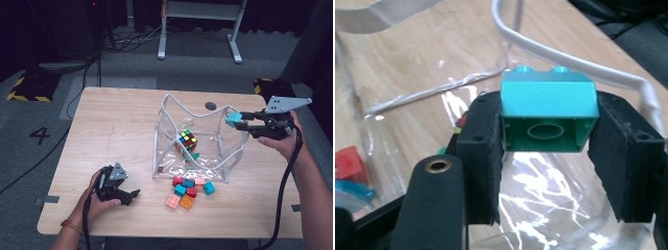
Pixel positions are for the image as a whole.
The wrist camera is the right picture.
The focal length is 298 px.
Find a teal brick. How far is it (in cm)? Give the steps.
Location: (547, 115)
Edge pixels: (502, 109), (597, 109)
Size in the image = 597 - 502 = 95 px
Actual size ≈ 3.0 cm
Depth = focal length · actual size / size in the image = 298 · 3.0 / 95 = 9.4 cm
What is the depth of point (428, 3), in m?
0.276
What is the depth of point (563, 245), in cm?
28.9
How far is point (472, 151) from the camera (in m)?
0.070
